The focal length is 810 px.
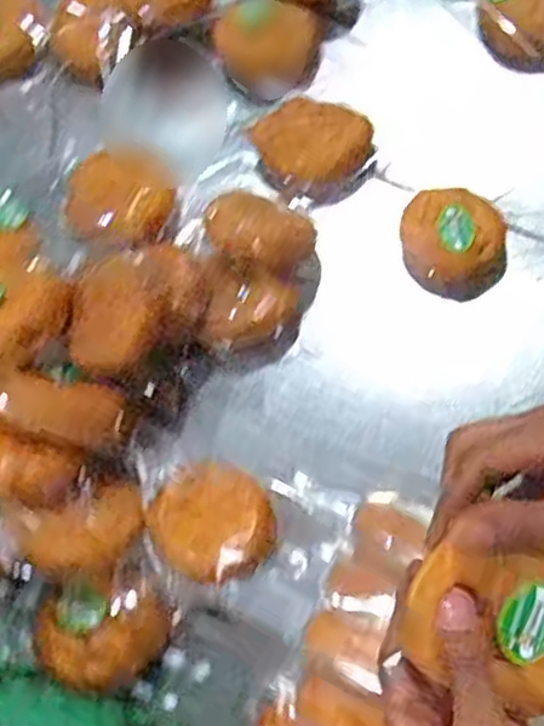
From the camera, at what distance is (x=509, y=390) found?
665mm

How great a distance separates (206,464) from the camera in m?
0.652

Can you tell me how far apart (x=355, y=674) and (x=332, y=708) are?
0.109 feet

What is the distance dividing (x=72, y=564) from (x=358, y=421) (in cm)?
24.1

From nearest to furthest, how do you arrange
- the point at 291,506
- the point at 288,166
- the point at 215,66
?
the point at 291,506
the point at 288,166
the point at 215,66

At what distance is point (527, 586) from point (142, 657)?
362 mm

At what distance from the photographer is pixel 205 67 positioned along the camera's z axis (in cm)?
80.4

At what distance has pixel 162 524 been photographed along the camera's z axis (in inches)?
25.13

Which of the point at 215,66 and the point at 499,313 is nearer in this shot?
the point at 499,313

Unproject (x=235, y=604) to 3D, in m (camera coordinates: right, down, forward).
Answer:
(-0.022, 0.183, 0.630)

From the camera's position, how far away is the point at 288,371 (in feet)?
2.264

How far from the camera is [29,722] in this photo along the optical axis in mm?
632

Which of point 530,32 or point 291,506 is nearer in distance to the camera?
point 291,506

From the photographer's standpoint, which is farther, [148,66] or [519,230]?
[148,66]

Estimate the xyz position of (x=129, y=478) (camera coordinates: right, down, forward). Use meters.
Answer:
(-0.101, 0.086, 0.638)

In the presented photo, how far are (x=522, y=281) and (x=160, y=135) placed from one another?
15.31 inches

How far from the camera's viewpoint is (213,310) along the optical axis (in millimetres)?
682

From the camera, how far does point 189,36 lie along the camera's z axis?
79.4cm

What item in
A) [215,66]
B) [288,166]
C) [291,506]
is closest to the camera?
[291,506]

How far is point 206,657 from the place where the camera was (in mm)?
633

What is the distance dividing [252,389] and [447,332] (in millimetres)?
174

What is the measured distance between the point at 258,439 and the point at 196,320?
4.28 inches

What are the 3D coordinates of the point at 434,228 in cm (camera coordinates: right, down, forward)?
(13.9, -11.3, 66.3)
